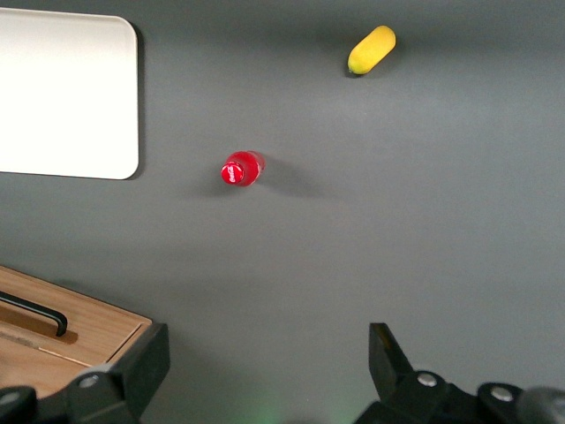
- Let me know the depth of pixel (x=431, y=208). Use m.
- Pixel (x=431, y=208) sits about 0.614 m away.
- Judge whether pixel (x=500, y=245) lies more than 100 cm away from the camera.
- no
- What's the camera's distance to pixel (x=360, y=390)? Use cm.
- Around 68.3 cm.
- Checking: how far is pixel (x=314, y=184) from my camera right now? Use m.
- 0.607 m.
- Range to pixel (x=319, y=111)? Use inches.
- Somewhere near 23.0 in.
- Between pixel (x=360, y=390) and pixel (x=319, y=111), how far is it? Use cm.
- Straight line: 55.1 cm.
